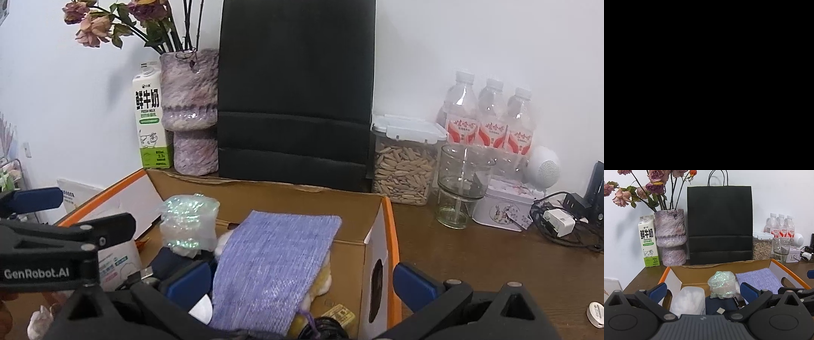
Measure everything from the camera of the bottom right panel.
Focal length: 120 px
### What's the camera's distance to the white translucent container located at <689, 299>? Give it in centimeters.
17.3 centimeters

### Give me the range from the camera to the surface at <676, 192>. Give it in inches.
18.4 inches

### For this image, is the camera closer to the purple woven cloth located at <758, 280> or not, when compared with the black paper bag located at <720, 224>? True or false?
true

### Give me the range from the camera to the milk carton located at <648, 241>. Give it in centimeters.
44.8 centimeters

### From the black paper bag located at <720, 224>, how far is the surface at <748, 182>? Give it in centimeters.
29.3 centimeters

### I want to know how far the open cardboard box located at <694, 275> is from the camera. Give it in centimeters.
33.6 centimeters

